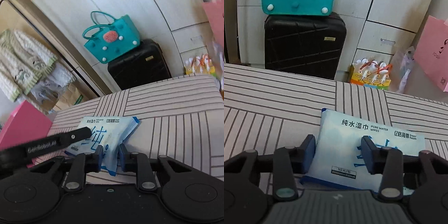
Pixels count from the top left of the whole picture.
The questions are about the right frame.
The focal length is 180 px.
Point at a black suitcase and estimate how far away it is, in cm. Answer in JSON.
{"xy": [304, 44], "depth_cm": 73.0}
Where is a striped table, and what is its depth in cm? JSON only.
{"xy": [251, 107], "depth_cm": 18.1}
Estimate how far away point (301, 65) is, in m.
0.80
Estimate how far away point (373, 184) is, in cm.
13.6
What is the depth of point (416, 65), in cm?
96.7
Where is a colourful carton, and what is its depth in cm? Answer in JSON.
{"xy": [370, 74], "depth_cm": 105.4}
